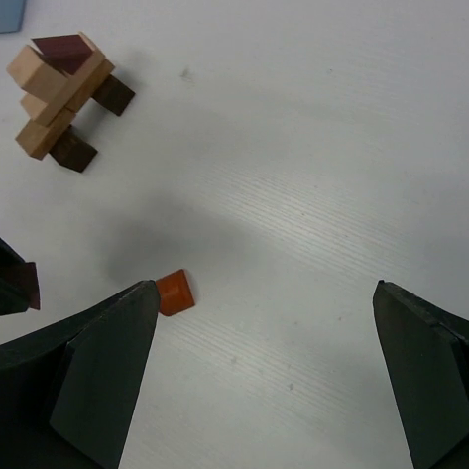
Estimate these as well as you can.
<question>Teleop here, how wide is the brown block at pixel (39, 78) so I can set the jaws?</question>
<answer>1.1 in</answer>
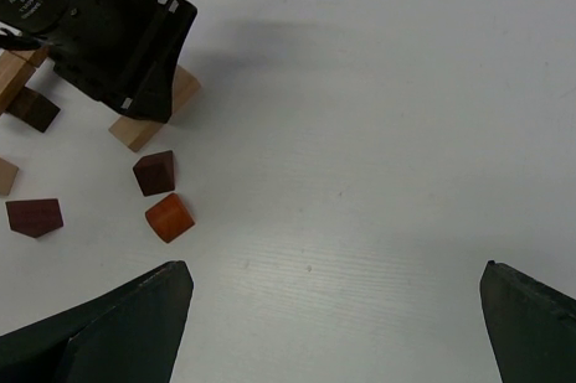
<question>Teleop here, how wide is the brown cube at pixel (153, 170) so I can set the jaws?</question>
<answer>1.3 in</answer>
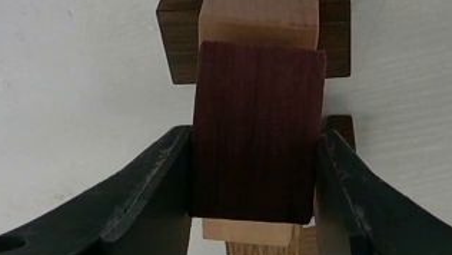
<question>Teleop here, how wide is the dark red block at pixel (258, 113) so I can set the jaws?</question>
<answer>1.2 in</answer>
